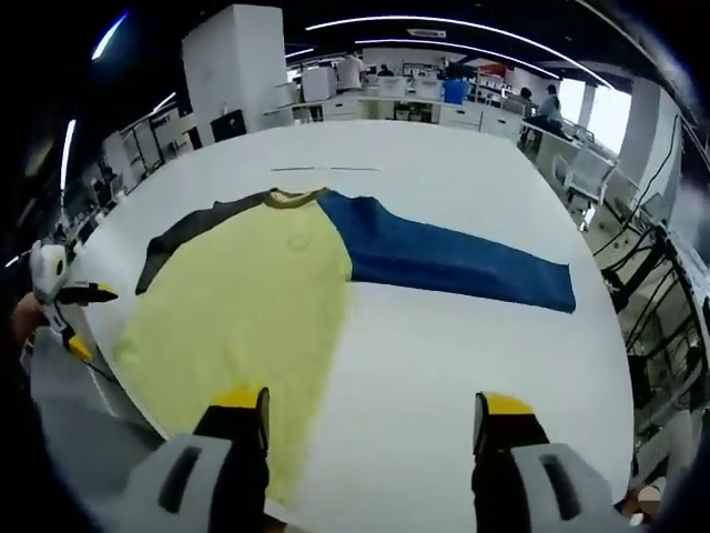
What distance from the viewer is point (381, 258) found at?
0.274 metres

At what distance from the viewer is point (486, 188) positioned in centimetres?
41.1

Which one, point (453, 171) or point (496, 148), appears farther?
point (496, 148)

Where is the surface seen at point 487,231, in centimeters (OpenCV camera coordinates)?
(18.3, -8.0, 31.7)

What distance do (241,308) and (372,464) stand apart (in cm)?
21.4

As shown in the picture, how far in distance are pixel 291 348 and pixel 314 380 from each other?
0.135 feet

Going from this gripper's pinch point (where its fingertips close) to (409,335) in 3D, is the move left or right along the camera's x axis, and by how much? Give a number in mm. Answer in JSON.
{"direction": "right", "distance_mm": 29}

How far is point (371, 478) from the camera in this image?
13.5 centimetres

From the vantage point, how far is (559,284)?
242mm

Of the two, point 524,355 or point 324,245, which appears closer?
point 524,355

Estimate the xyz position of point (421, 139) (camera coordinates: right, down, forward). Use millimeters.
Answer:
(172, -465, 633)

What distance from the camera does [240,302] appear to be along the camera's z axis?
0.248 meters

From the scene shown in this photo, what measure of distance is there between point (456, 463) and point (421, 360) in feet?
0.332

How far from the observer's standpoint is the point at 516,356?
0.629ft

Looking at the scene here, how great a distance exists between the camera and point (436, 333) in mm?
217

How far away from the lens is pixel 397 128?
2.409ft

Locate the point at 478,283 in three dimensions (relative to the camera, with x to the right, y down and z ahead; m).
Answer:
(0.129, 0.000, 0.251)

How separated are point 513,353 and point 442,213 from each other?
0.782ft

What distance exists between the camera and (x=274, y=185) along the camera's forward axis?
0.448 m

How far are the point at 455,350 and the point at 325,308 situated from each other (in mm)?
137

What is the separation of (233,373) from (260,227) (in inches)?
9.45

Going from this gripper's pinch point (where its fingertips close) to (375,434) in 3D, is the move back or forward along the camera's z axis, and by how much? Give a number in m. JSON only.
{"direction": "forward", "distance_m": 0.032}

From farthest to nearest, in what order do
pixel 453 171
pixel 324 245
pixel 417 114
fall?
pixel 417 114 > pixel 453 171 > pixel 324 245

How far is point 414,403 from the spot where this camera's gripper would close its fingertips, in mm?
71

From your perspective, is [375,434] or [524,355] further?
[524,355]

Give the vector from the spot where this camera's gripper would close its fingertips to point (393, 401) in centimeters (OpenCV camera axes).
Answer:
(1.0, 4.3, 5.0)

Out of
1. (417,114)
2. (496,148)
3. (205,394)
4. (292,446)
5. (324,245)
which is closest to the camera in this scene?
(292,446)
